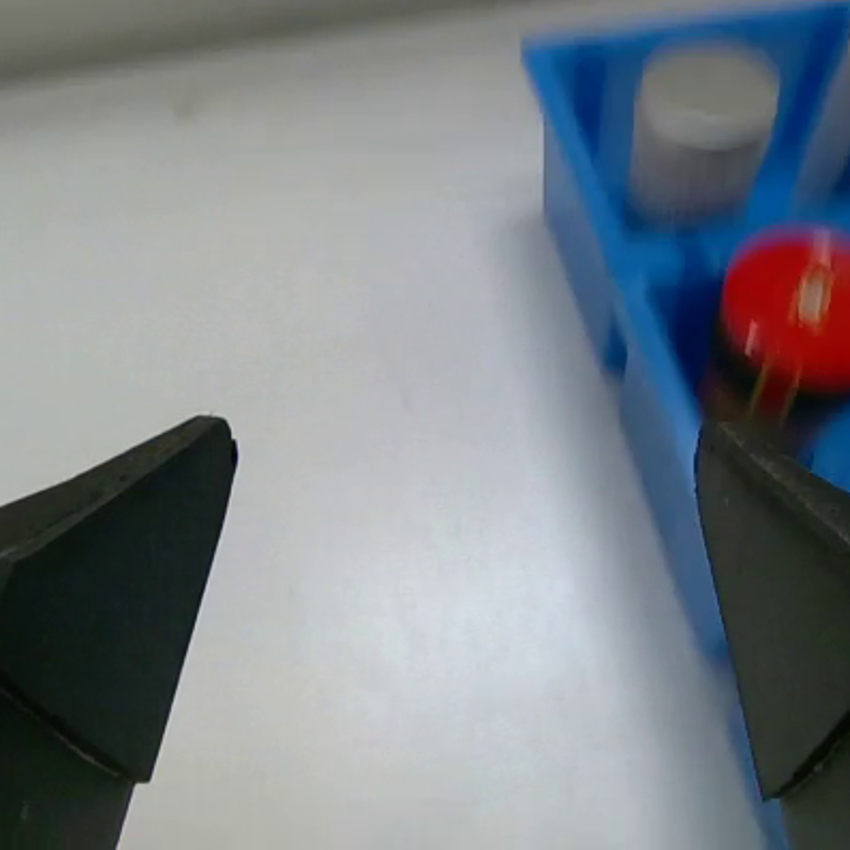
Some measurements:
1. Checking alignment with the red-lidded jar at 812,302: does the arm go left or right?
Hmm, right.
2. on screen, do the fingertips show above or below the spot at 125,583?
The fingertips appear above the spot at 125,583 in the picture.
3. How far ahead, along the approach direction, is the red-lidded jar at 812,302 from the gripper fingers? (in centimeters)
12.3 cm from the fingertips.
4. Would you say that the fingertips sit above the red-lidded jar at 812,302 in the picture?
No.
